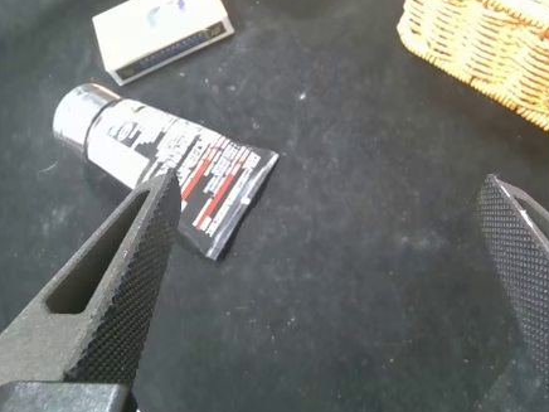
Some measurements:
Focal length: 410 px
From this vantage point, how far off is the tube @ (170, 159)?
Roughly 25.3cm.

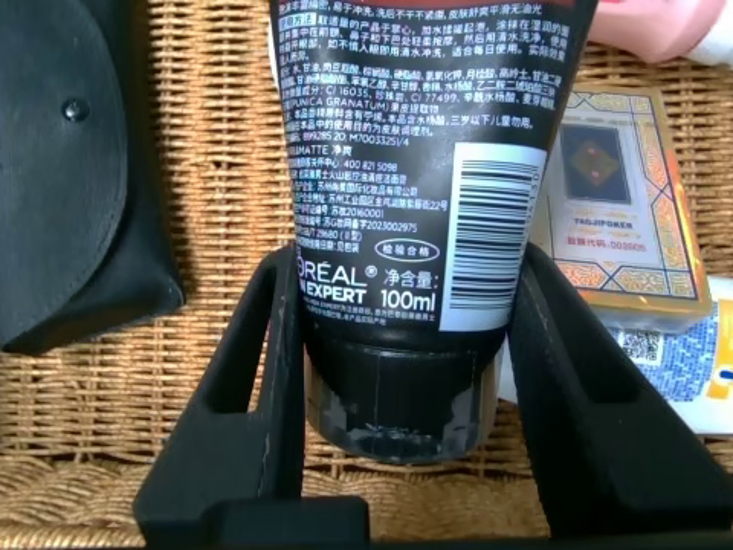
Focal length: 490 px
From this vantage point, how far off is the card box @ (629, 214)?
Roughly 16.7cm.

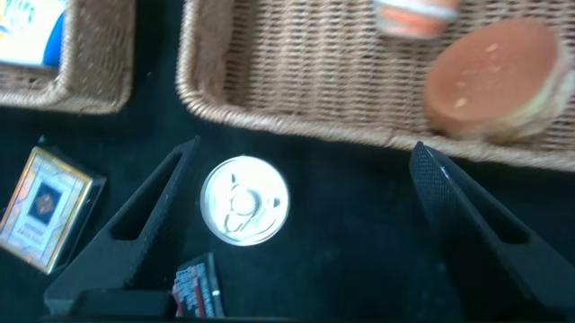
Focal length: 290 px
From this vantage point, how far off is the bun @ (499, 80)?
Roughly 16.7cm.

